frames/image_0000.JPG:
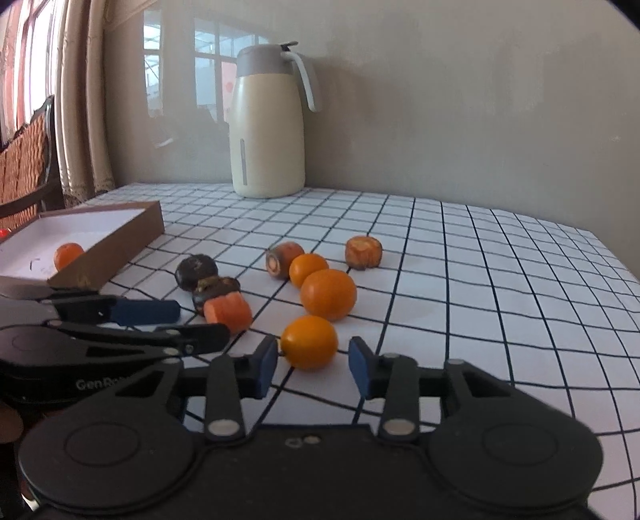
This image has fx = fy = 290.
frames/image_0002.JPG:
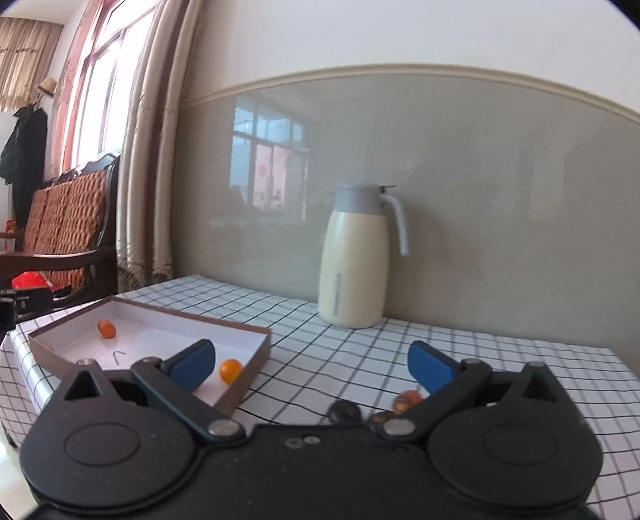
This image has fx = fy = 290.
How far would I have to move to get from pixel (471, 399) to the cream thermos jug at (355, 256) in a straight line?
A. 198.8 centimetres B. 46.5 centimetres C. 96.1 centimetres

B

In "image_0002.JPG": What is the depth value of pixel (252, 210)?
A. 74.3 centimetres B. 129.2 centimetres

A

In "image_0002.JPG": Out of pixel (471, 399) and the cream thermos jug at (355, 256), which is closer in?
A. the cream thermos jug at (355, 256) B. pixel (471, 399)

B

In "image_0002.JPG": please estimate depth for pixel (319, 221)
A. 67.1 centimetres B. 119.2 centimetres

A

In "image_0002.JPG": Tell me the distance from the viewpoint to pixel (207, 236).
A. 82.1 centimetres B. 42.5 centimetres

A

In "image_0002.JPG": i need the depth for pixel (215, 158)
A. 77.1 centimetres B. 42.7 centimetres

A

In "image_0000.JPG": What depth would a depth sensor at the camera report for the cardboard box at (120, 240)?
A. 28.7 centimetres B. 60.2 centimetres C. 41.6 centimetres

A

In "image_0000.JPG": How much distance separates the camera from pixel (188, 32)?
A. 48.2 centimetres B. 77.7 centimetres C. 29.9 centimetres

A

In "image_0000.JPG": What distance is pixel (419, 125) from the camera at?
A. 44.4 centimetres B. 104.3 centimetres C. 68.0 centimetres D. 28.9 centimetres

A

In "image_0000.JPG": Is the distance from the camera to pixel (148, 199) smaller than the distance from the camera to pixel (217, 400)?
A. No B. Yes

A

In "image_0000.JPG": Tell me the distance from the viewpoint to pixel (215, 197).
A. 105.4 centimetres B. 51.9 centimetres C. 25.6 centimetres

B

